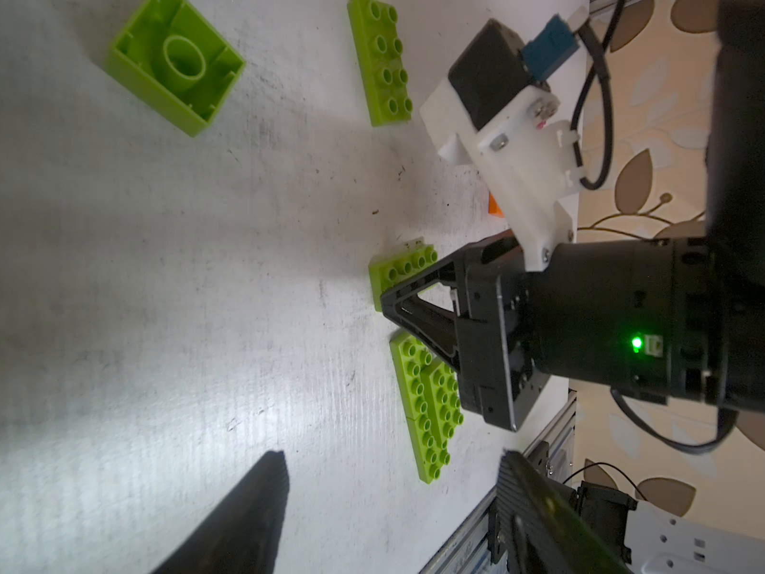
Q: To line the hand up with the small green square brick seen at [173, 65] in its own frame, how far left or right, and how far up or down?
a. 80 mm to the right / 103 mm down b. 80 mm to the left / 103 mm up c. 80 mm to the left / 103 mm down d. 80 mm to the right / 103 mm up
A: b
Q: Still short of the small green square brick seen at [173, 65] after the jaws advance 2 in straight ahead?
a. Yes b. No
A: a
